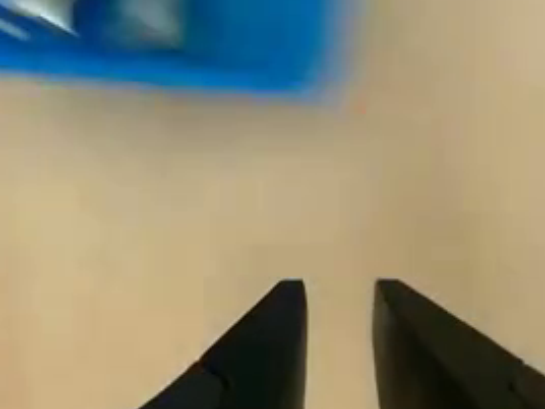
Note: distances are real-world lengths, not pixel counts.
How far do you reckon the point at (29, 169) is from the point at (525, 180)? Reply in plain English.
155 mm or so.
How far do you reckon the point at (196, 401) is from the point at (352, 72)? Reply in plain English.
150 mm or so.
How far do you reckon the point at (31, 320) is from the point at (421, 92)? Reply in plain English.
144 mm or so.
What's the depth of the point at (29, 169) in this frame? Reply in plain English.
Its depth is about 215 mm.
